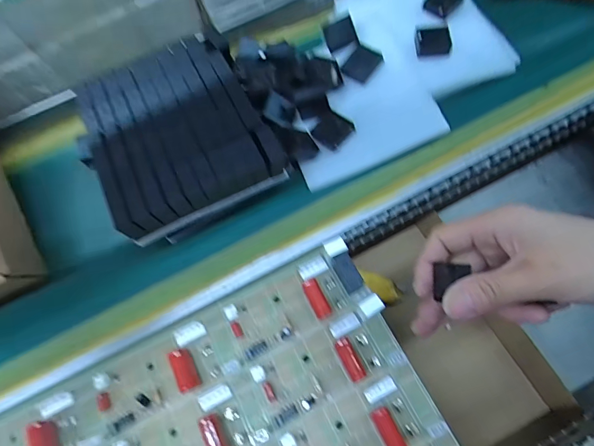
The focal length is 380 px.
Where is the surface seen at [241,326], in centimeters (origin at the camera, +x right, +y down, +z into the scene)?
(-3.9, 7.2, 26.6)

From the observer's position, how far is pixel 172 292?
0.270 metres

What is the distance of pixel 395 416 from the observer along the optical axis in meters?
0.241

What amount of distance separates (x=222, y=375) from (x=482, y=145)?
25.8 centimetres

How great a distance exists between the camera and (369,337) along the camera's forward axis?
258mm

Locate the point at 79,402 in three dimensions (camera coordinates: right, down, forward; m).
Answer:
(-0.146, 0.121, 0.256)

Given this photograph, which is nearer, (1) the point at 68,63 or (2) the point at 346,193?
(2) the point at 346,193

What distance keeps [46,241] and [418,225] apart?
1.078ft

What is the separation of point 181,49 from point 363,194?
6.67 inches

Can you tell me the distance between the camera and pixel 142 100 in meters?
0.262

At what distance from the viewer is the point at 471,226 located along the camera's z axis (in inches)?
9.15

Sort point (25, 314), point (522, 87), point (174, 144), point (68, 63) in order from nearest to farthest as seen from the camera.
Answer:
point (174, 144), point (25, 314), point (522, 87), point (68, 63)

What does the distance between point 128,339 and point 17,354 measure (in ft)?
0.242

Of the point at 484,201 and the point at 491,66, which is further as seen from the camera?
the point at 484,201

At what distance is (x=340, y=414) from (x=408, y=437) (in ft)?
0.142

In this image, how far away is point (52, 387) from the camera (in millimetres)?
258

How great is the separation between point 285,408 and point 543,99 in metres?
0.304

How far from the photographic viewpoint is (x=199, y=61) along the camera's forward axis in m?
0.270

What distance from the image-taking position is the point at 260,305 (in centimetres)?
27.2

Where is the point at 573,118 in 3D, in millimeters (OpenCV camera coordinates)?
(227, -86, 314)

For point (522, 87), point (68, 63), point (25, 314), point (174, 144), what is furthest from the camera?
point (68, 63)

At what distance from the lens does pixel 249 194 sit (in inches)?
10.19

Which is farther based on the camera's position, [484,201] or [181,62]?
[484,201]
